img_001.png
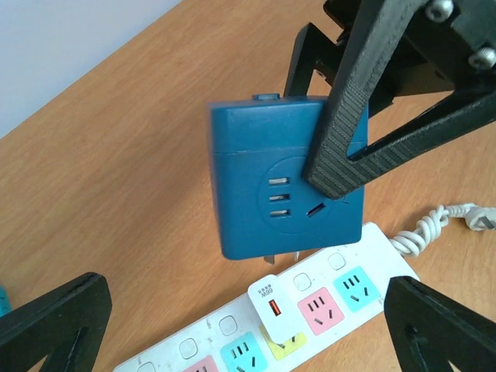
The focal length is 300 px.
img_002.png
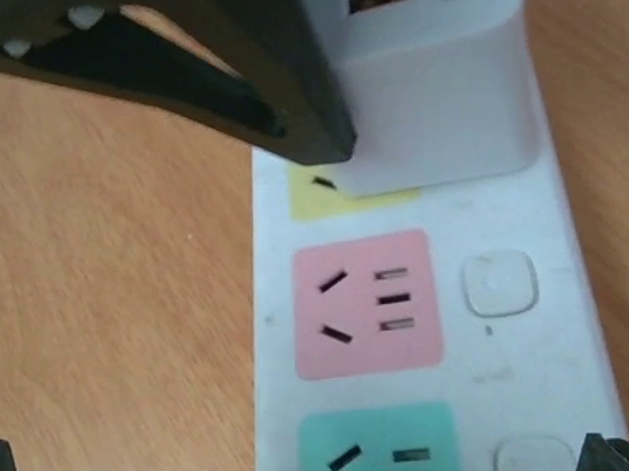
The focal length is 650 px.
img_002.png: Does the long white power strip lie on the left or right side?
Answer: right
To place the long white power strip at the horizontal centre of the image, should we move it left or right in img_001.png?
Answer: left
